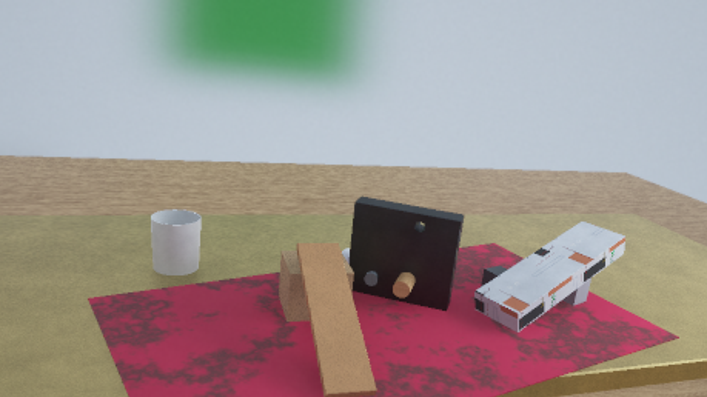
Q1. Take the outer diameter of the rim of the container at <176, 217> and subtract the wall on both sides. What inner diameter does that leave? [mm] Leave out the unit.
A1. 58

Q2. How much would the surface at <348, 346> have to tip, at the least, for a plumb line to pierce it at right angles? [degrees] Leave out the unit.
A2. 21

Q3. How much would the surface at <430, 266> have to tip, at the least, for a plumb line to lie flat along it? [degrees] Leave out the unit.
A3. 0

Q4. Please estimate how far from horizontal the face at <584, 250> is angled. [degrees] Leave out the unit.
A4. 16

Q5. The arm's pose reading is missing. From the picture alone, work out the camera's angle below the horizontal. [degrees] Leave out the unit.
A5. 16

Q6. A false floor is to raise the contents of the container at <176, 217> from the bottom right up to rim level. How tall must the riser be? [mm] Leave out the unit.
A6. 66

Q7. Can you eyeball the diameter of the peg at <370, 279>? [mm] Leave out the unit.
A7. 17

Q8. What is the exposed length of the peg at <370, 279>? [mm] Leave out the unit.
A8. 7

